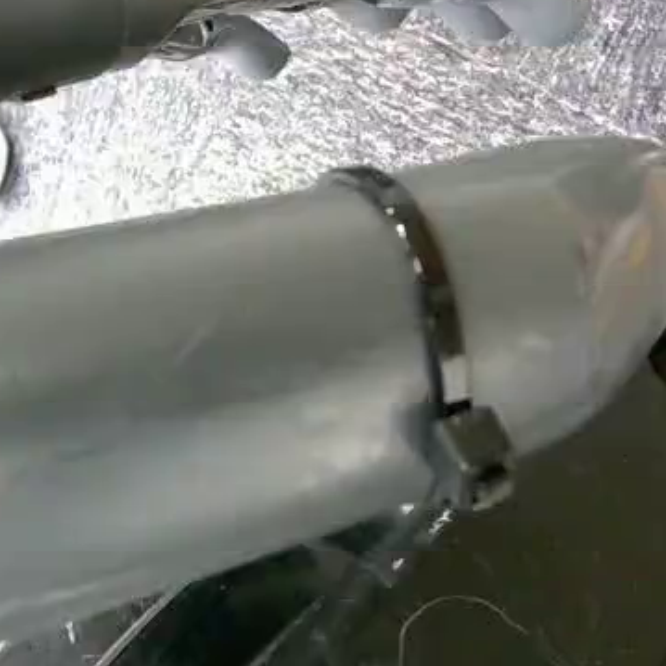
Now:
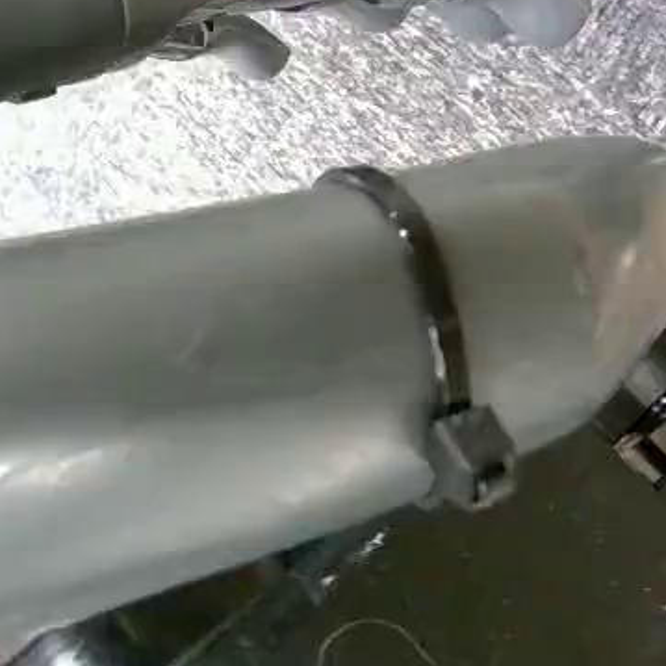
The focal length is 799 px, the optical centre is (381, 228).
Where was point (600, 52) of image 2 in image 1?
[613, 82]
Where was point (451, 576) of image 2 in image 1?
[530, 542]
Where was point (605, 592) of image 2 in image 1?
out of view
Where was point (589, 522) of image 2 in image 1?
out of view
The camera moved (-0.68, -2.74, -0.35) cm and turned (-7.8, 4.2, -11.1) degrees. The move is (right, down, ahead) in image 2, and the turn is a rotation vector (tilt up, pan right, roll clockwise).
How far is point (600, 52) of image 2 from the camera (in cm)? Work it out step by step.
Same point in image 1: (613, 82)
Lens distortion: small
With the camera's turn undone = (613, 82) rotated by (7.8, -4.2, 11.1) degrees = (591, 14)
Parallax in y = 14 − 52 = -38 px
Pixels from centre = 14 − 228 = -214 px
Depth = (focal length × move down − pixels from centre × move ahead) ÷ parallax = (799 × (-2.74) − (-214) × (-0.35)) ÷ (-38) = (-2189.26 − 74.9) ÷ (-38) = -2264.16 ÷ (-38) = 59.6 cm
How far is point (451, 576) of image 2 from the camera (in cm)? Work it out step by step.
Same point in image 1: (530, 542)
Lens distortion: small
With the camera's turn undone = (530, 542) rotated by (7.8, -4.2, 11.1) degrees = (416, 436)
Parallax in y = 436 − 576 = -140 px
Pixels from centre = 436 − 228 = 208 px
Depth = (focal length × move down − pixels from centre × move ahead) ÷ parallax = (799 × (-2.74) − 208 × (-0.35)) ÷ (-140) = (-2189.26 − (-72.8)) ÷ (-140) = -2116.46 ÷ (-140) = 15.1 cm
